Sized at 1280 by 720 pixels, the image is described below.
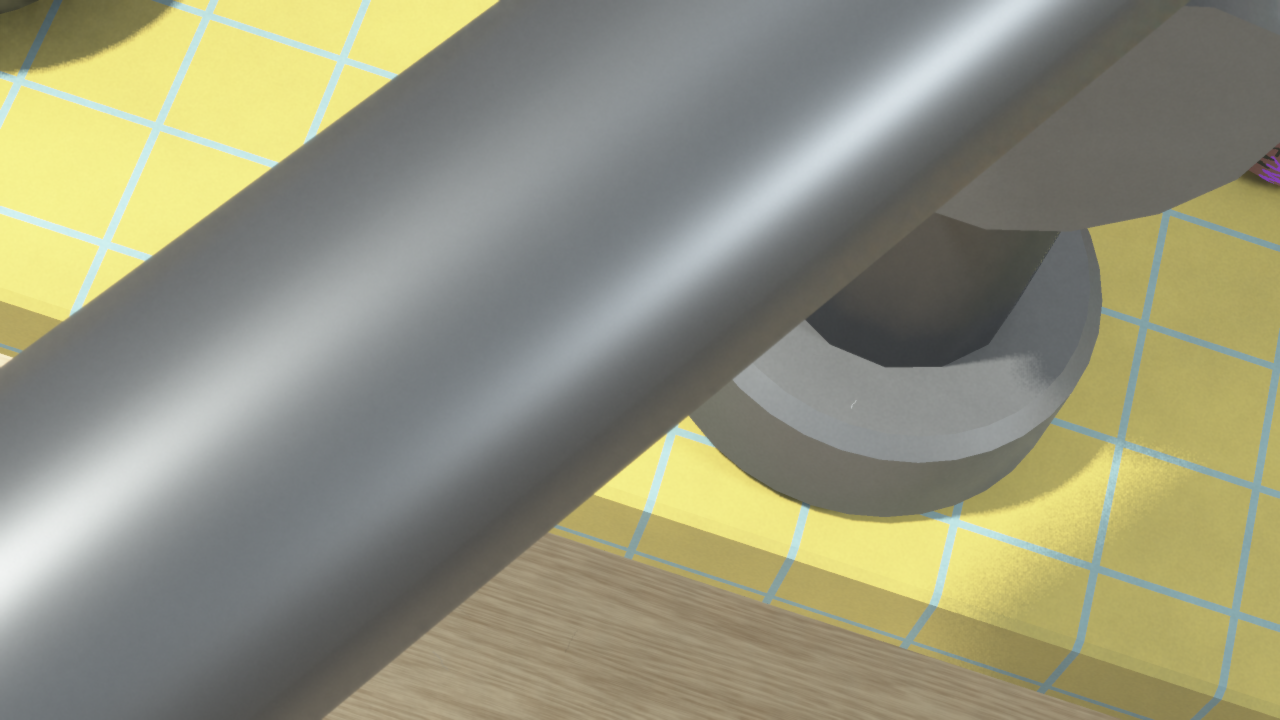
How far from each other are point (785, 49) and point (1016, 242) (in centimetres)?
20.2

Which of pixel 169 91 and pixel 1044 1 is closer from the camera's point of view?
pixel 1044 1

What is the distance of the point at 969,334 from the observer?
53.0 cm

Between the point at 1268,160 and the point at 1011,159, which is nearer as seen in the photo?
the point at 1011,159

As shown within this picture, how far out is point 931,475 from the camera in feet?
1.771

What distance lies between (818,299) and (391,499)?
63 mm

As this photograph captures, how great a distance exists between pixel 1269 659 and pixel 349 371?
0.331 metres

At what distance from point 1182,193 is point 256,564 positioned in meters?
0.233

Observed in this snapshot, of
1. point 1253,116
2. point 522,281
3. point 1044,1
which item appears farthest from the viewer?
point 1253,116

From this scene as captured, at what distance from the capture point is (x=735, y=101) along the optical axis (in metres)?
0.299

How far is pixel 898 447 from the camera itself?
1.742 feet

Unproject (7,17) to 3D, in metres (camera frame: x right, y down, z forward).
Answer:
(-0.140, -0.076, 0.581)

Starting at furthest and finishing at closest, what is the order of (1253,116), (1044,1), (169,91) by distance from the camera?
(169,91), (1253,116), (1044,1)

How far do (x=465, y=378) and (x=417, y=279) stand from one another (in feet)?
0.039

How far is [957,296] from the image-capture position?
51.2 centimetres

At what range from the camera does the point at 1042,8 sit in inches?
12.47

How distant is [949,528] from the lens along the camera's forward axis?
1.844ft

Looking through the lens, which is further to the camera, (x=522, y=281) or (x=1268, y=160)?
(x=1268, y=160)

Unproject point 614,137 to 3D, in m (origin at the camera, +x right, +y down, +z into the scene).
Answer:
(-0.003, -0.025, 0.295)

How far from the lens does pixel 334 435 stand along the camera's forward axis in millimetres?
280

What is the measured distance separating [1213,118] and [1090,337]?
119 mm

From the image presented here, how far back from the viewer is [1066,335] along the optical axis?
54.8cm

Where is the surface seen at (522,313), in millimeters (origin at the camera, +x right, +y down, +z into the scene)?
(-13, -5, 288)
